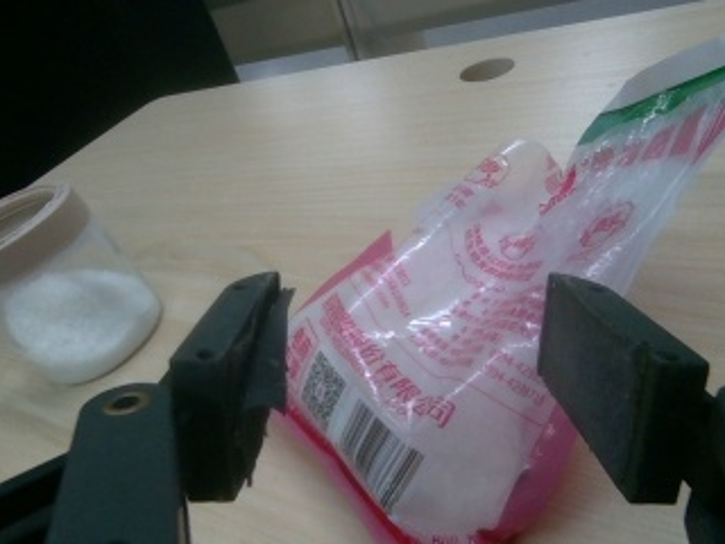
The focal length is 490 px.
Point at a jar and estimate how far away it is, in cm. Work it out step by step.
Location: (28, 264)
Opposite edges: (3, 329), (101, 232)
Span in the image = √((101 - 3)² + (329 - 232)²) = 138 px
Real span ≈ 6.9 cm
Depth = focal length × real span / span in the image = 490 × 6.9 / 138 = 24.5 cm
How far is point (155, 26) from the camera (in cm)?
128.0
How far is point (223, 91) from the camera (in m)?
0.65
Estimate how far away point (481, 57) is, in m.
0.47
